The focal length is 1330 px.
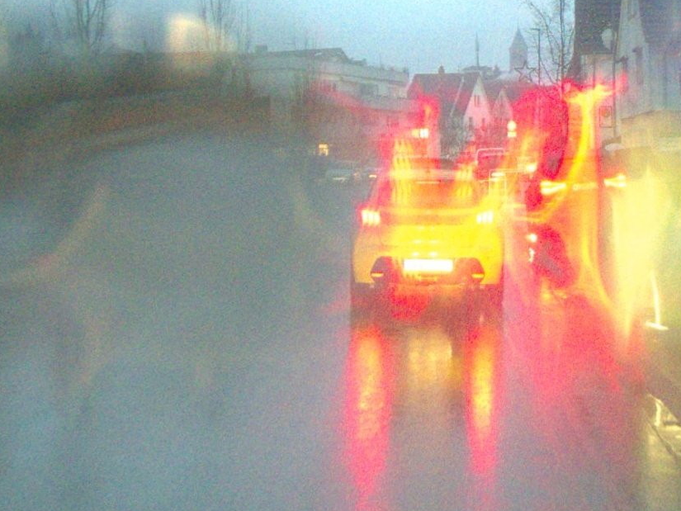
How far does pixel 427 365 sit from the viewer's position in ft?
46.4

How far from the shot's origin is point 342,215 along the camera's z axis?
46.5 feet

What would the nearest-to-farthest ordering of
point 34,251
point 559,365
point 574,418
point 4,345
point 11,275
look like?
1. point 574,418
2. point 559,365
3. point 4,345
4. point 11,275
5. point 34,251

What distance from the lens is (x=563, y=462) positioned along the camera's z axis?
275 inches

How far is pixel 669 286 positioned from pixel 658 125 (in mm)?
33162

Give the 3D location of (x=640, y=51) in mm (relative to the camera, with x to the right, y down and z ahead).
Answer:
(10303, -6658, 44822)

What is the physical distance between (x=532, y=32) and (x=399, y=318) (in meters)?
17.6

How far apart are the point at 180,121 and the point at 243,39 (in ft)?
93.7

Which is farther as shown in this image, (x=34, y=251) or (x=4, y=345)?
(x=34, y=251)

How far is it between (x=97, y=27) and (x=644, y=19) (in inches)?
905

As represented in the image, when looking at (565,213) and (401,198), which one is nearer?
(401,198)

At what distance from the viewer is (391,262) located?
1413cm

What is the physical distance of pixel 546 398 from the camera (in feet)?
29.4

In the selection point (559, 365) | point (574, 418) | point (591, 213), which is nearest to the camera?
point (574, 418)

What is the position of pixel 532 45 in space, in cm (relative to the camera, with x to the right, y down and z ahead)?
(442, -460, 3028)

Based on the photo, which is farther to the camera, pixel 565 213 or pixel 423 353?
pixel 565 213

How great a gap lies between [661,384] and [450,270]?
497 centimetres

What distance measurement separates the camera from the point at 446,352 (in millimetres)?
14104

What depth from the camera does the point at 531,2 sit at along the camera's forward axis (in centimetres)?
3037

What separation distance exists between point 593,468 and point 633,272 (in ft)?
15.0

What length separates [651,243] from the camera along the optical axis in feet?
34.6

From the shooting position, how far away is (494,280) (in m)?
14.1

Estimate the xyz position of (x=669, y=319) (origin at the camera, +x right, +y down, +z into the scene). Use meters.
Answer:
(2.64, 0.50, 10.56)
